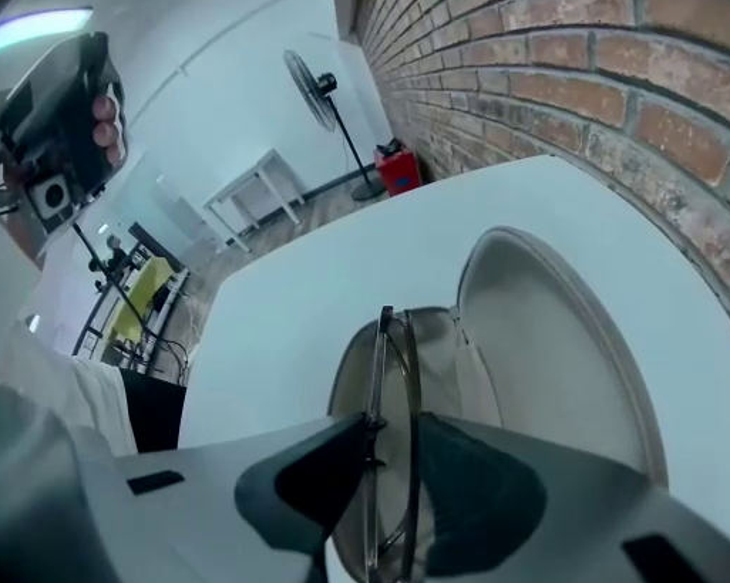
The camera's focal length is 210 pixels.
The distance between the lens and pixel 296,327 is 8 in.
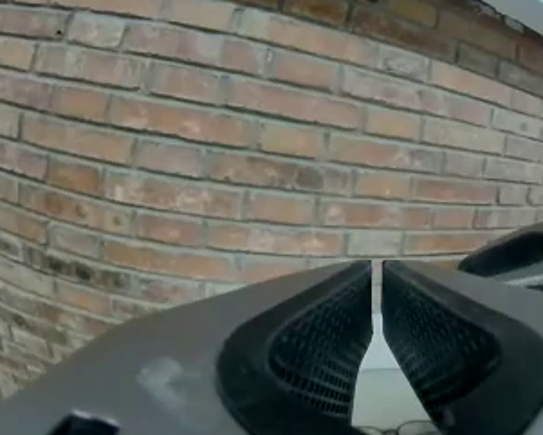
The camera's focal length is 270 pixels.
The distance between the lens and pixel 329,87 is 16 in.
